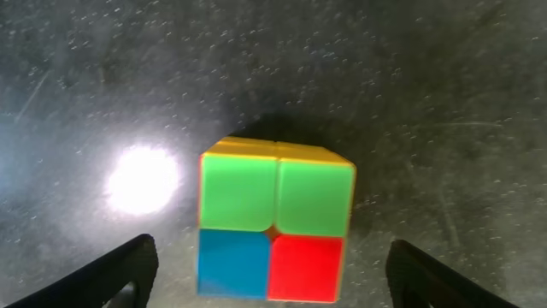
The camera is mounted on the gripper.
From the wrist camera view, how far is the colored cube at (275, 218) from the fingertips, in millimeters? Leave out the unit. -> 14
